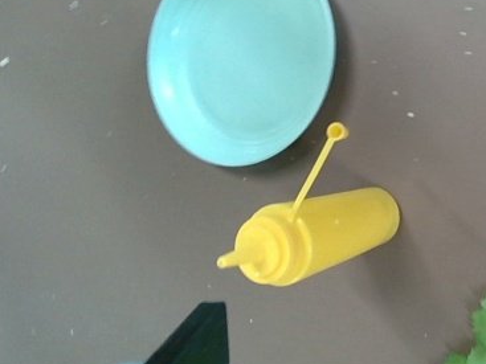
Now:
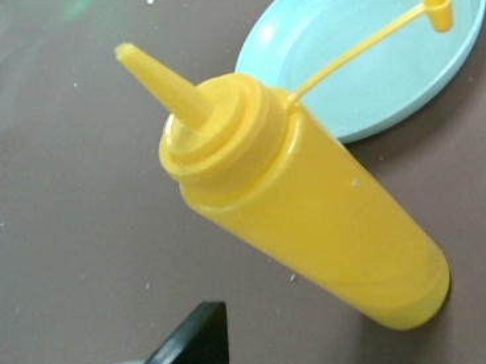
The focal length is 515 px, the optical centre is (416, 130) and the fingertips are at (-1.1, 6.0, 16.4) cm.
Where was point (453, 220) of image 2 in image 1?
[381, 166]
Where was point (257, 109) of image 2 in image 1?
[286, 236]
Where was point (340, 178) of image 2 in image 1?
[332, 226]
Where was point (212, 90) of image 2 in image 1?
[254, 236]
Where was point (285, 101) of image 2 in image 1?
[289, 216]
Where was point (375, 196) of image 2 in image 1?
[348, 215]
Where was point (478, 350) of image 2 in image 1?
[429, 232]
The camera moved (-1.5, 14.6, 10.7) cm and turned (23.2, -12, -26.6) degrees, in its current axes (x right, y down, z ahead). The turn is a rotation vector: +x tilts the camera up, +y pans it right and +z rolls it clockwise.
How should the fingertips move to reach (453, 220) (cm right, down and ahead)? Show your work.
Match in image 1: (381, 166)
Lens distortion: small
Without the rotation = (381, 166) rotated by (-23.2, 12, 26.6) degrees = (423, 391)
Shift in y = 391 - 220 = 171 px
Pixels from centre = 391 - 130 = 261 px
Depth = (focal length * move down - pixels from centre * move ahead) / shift = (515 * 14.6 - 261 * 10.7) / 171 = (7519 - 2792.7) / 171 = 4726.3 / 171 = 27.6 cm
Right of the camera = (x - centre x) * depth / focal length = (453 - 416) * 27.6 / 515 = 2.0 cm
Down from the camera = (y - centre y) * depth / focal length = (220 - 130) * 27.6 / 515 = 4.8 cm
From the fingertips = (right, down, depth) - fingertips = (2.0, 4.8, 27.6) - (-1.1, 6.0, 16.4) = (3.1, -1.2, 11.2) cm
Between the fingers? no
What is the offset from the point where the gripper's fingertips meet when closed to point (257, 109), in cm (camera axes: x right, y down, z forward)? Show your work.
Match in image 1: (286, 236)
Lens distortion: small
Without the rotation = (286, 236) rotated by (-23.2, 12, 26.6) degrees = (294, 411)
Shift in y = 411 - 109 = 302 px
Pixels from centre = 411 - 130 = 281 px
Depth = (focal length * move down - pixels from centre * move ahead) / shift = (515 * 14.6 - 281 * 10.7) / 302 = (7519 - 3006.7) / 302 = 4512.3 / 302 = 14.9 cm
Right of the camera = (x - centre x) * depth / focal length = (257 - 416) * 14.9 / 515 = -4.6 cm
Down from the camera = (y - centre y) * depth / focal length = (109 - 130) * 14.9 / 515 = -0.6 cm
From the fingertips = (right, down, depth) - fingertips = (-4.6, -0.6, 14.9) - (-1.1, 6.0, 16.4) = (-3.5, -6.6, -1.5) cm
Between the fingers? no
